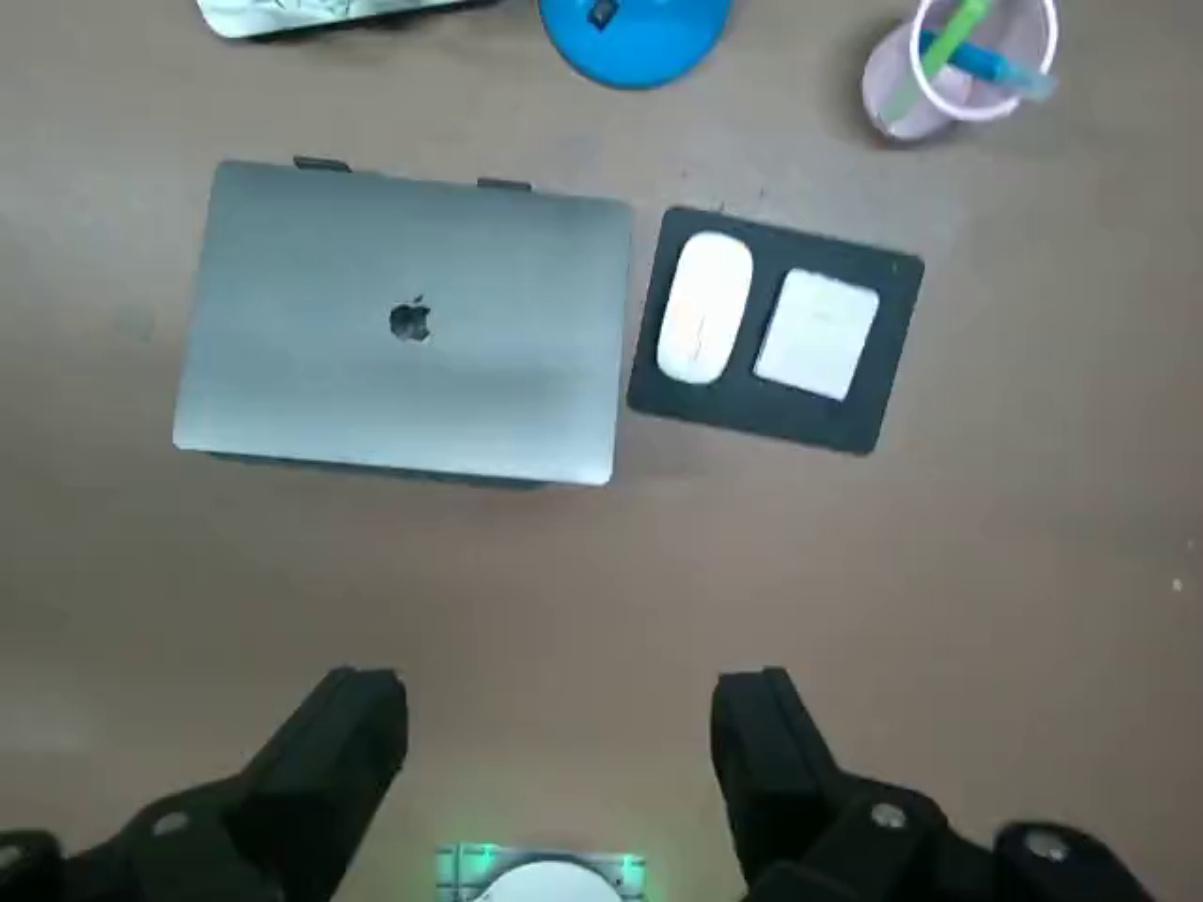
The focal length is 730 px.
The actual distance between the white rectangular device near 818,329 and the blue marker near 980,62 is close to 0.198 m.
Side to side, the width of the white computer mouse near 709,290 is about 0.057 m.
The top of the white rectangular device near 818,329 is 0.017 m above the table.
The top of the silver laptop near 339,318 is 0.094 m above the table.
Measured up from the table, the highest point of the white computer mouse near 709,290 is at 0.026 m.
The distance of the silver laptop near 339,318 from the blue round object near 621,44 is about 0.283 m.
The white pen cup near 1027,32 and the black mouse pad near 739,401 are 0.305 m apart.
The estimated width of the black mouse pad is 0.208 m.
